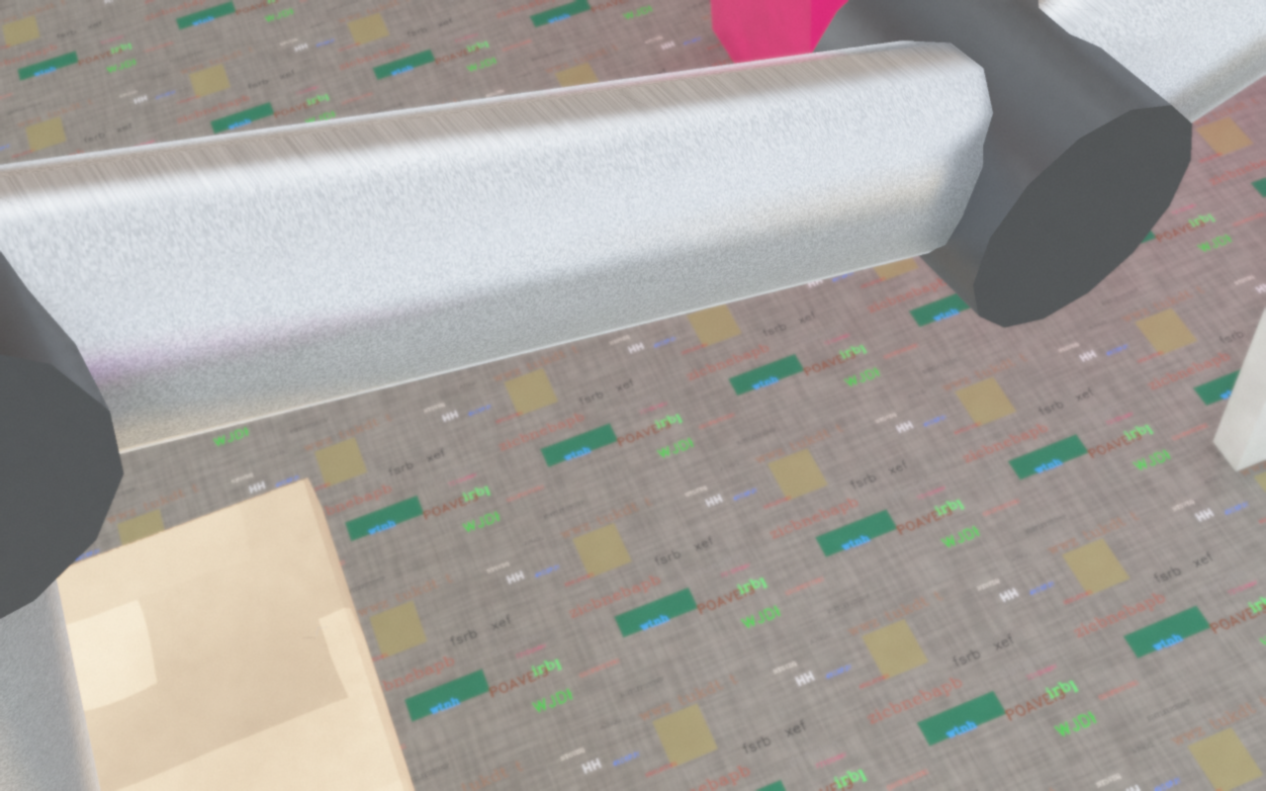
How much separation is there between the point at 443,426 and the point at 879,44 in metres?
1.299

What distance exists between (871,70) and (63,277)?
151 mm

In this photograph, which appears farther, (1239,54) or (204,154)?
(1239,54)

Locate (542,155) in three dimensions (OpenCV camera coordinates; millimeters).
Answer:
(-14, -37, 239)

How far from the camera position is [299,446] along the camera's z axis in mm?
1575

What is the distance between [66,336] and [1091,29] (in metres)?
0.203

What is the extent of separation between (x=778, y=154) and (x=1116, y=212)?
0.086m

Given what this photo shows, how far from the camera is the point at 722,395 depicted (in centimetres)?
156.8

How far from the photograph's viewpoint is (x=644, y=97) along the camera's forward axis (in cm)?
25.7

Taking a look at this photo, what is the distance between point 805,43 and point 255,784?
1146 mm

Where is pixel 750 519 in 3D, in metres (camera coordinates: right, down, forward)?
(0.111, 0.117, 1.482)

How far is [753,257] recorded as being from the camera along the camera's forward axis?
0.870ft

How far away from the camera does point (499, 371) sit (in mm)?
1609

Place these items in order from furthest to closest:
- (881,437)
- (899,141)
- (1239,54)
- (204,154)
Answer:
(881,437) > (1239,54) > (899,141) > (204,154)

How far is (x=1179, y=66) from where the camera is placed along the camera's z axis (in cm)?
30.6

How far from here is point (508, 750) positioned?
1367 millimetres

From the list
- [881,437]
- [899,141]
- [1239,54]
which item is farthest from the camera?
[881,437]

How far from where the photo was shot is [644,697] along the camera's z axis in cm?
138.6

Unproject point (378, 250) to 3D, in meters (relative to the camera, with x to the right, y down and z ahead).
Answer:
(-0.036, -0.020, 0.221)

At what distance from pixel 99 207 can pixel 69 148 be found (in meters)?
1.777

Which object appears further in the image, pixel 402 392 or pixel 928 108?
pixel 402 392

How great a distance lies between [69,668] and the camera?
0.256 m
